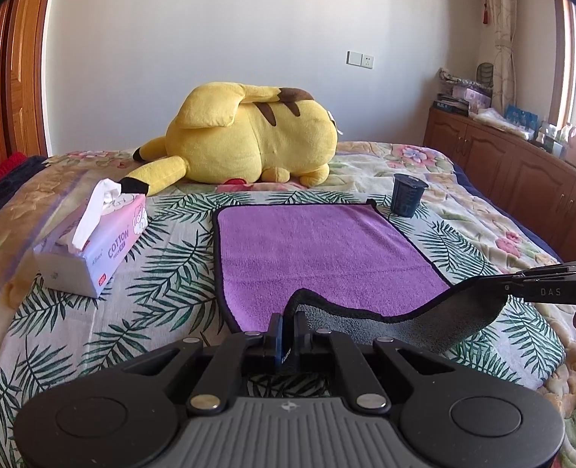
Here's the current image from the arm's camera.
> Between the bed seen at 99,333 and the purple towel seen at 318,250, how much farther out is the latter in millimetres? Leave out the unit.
148
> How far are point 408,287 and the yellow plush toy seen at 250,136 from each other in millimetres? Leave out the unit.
424
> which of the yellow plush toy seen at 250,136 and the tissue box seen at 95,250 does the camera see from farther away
yellow plush toy
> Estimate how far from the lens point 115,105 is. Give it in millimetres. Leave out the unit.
1254
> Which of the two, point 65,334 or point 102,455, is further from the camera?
point 65,334
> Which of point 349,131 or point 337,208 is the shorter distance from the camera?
point 337,208
